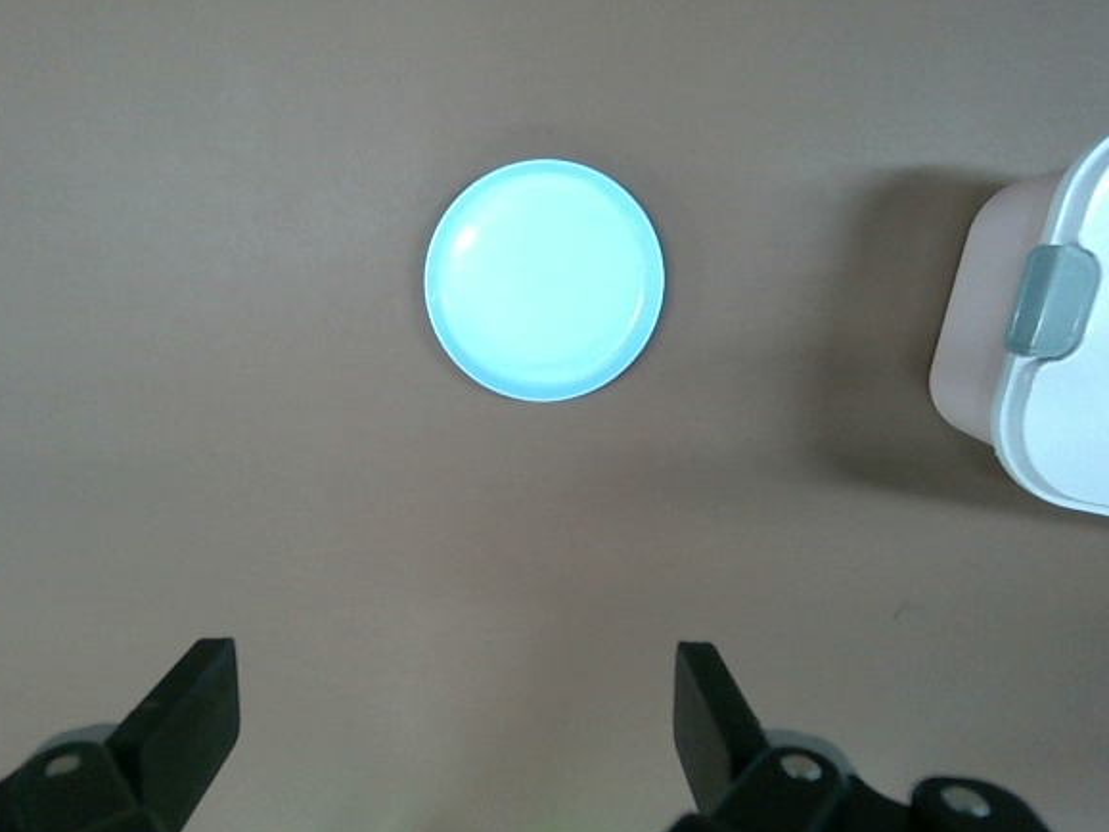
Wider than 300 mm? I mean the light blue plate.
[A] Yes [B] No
B
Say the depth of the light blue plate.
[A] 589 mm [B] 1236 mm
A
